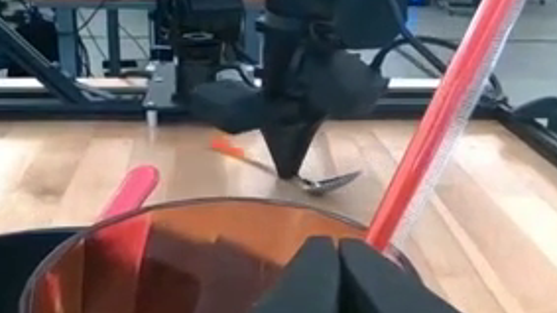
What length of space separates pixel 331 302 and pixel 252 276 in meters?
0.120

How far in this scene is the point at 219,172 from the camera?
0.677 meters

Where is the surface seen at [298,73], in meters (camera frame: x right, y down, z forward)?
(0.015, -0.066, 0.510)

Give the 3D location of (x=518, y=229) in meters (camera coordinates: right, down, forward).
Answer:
(0.213, 0.065, 0.566)

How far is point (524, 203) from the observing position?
0.616 metres

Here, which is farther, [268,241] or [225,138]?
[225,138]

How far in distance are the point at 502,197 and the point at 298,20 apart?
0.948 ft

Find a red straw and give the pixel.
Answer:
[475, 34]

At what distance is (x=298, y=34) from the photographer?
495 millimetres

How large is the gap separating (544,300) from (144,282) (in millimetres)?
362

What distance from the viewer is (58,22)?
222.2 centimetres

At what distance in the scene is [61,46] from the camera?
2247mm

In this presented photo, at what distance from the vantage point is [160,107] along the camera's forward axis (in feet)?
2.671

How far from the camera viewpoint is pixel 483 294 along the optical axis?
465 mm

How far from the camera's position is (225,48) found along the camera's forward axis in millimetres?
744

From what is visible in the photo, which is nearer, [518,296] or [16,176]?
[518,296]

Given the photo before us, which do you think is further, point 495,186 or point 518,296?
point 495,186

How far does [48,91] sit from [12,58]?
0.073 metres
